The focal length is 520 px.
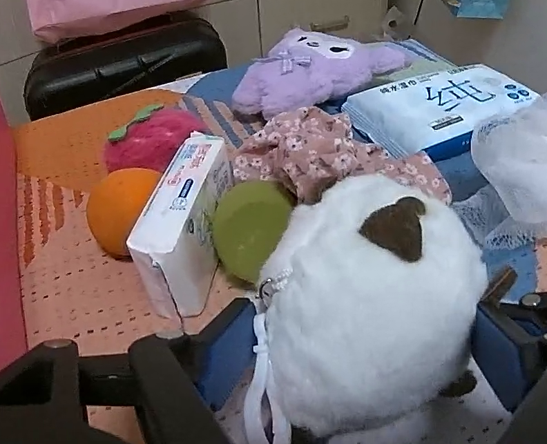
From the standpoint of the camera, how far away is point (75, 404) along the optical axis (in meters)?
0.078

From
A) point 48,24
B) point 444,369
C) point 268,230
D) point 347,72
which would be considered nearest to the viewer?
point 444,369

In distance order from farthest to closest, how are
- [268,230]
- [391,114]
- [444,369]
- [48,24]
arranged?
[48,24] → [391,114] → [268,230] → [444,369]

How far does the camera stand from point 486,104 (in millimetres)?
290

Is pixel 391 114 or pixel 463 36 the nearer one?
pixel 391 114

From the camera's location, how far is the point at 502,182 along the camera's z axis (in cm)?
21.0

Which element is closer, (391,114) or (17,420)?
(17,420)

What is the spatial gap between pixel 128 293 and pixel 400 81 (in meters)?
0.247

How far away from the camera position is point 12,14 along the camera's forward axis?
817mm

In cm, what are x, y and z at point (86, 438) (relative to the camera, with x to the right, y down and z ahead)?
(-2.9, 3.2, 6.9)

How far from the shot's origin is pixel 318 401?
134 millimetres

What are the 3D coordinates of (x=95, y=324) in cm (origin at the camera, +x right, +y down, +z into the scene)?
(-7.9, 4.5, 21.4)

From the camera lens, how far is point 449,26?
99.0 cm

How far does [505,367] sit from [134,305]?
0.162 metres

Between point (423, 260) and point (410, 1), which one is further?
point (410, 1)

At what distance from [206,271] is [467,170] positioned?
0.157m

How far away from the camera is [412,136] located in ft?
0.907

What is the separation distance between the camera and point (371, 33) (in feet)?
3.872

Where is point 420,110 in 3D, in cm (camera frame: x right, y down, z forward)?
(8.7, -6.7, 29.4)

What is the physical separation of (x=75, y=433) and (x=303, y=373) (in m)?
0.077

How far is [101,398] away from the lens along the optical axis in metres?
0.094

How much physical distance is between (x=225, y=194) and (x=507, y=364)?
143mm
